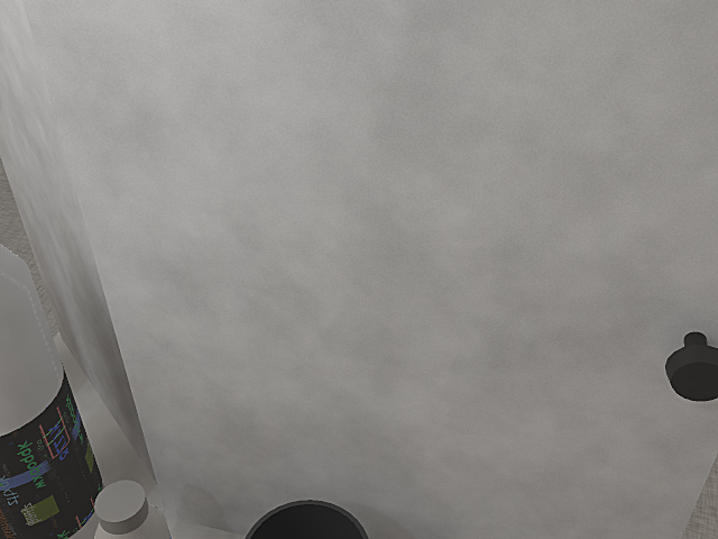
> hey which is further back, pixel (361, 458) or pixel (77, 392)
pixel (77, 392)
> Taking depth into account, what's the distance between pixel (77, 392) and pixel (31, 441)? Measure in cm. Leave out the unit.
22.8
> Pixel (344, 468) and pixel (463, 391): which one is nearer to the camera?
pixel (463, 391)
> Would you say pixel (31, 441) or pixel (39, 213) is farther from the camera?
pixel (39, 213)
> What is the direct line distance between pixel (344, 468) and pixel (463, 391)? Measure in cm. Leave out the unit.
11.3
